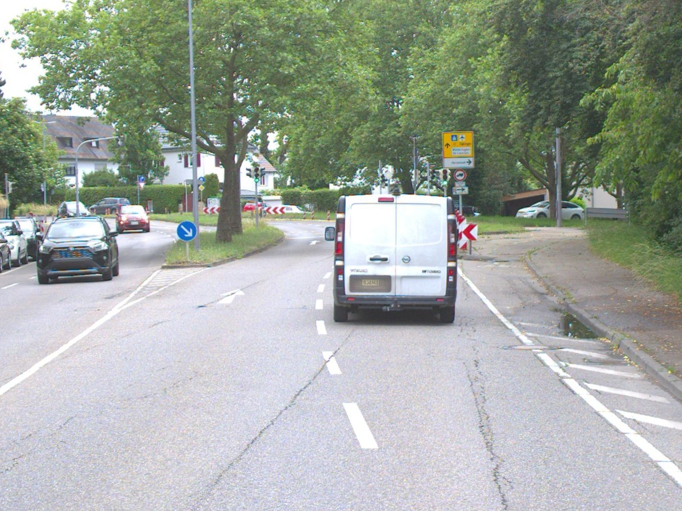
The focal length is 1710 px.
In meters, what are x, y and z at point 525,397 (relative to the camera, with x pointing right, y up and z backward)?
(1.69, -1.29, -15.57)

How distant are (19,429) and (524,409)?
4365 millimetres

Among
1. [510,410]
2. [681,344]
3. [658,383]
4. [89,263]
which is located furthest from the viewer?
[89,263]

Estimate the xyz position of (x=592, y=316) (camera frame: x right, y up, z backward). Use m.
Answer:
(4.08, -0.98, -27.61)

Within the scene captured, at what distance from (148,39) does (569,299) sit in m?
34.1

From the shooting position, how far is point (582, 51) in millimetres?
33835

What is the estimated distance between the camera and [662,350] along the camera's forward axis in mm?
19729

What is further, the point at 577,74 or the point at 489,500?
the point at 577,74

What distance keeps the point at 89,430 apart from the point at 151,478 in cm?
251

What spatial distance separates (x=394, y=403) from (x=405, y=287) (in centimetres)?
971

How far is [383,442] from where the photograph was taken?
1227 centimetres

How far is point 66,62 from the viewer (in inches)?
2356

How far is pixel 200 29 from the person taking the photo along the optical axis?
201ft

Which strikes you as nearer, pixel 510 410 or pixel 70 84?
pixel 510 410

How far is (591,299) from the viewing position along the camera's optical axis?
3047 cm

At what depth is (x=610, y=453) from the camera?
1176 cm

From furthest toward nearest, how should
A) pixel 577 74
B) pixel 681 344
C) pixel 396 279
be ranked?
pixel 577 74 > pixel 396 279 > pixel 681 344

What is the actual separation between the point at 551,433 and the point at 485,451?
1.34 meters

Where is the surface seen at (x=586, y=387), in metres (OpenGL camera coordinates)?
(2.38, -1.28, -16.49)

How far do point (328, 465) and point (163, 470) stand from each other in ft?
3.61

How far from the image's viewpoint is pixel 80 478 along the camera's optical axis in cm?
1038

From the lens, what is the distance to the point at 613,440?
12.5 meters

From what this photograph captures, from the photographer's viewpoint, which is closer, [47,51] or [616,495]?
[616,495]
